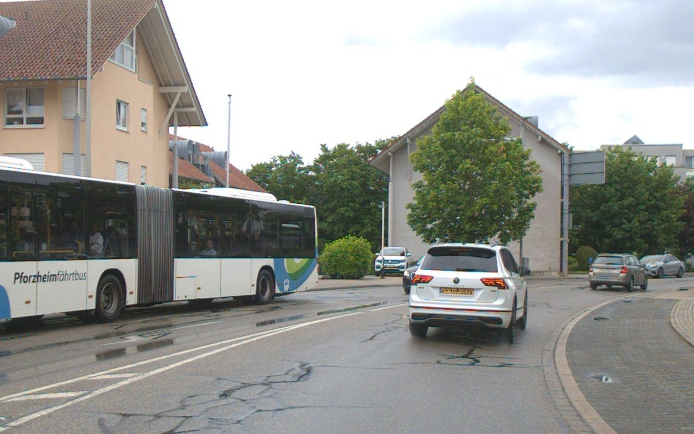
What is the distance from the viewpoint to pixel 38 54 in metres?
38.2

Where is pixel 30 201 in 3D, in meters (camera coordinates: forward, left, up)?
(16.22, 6.04, 0.28)

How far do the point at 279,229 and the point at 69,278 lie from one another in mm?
9509

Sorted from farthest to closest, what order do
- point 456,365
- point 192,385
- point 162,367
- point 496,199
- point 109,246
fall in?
point 496,199
point 109,246
point 456,365
point 162,367
point 192,385

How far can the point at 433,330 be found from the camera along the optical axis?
14.3 m

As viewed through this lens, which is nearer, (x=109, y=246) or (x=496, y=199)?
(x=109, y=246)

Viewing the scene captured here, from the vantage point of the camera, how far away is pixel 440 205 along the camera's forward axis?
4761cm

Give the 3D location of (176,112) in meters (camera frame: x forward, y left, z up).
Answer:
(48.46, 9.60, 5.62)

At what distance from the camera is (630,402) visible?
916 cm

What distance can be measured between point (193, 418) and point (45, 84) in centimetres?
3105

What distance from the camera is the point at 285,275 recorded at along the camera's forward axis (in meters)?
24.3

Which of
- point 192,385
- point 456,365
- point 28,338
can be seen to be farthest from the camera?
point 28,338

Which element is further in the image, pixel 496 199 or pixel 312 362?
pixel 496 199

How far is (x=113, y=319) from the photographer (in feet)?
57.1

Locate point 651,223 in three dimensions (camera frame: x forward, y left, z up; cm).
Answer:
(6349, -2205, -46)

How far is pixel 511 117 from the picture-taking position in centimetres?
6090

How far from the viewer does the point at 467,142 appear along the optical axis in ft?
157

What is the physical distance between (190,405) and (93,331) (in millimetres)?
7901

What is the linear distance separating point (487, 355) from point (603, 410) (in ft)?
15.7

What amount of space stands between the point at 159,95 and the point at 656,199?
37541mm

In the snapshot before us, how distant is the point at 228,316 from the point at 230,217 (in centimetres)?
470

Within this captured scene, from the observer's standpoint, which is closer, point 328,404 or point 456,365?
point 328,404

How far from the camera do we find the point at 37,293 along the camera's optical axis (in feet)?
49.4
